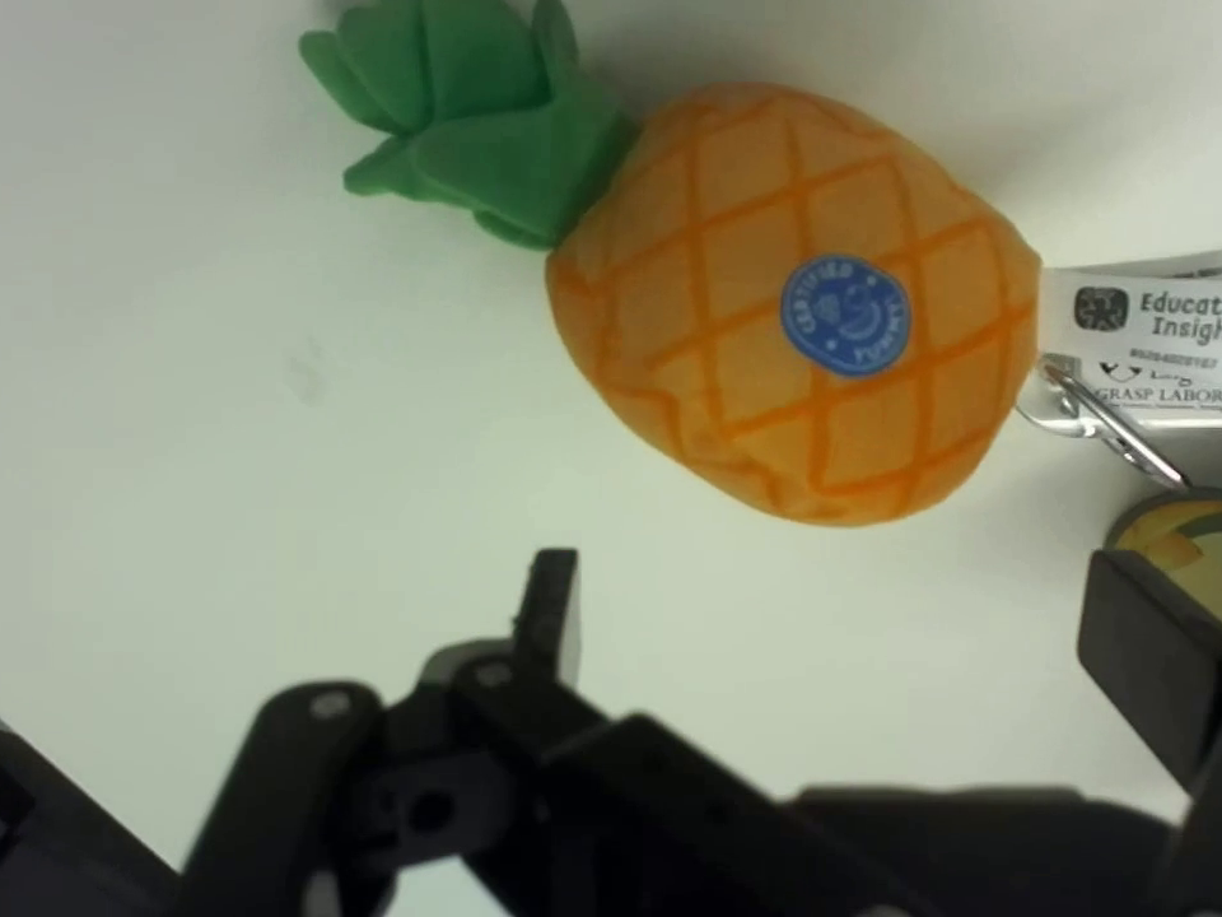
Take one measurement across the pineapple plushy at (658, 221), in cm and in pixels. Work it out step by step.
Actual span ≈ 6.5 cm
Edge pixels: (571, 355), (749, 84)
Apparent span = √((749 − 571)² + (355 − 84)²) = 324 px
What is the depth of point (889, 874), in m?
0.077
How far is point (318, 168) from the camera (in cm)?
25.2
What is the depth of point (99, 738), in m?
0.406
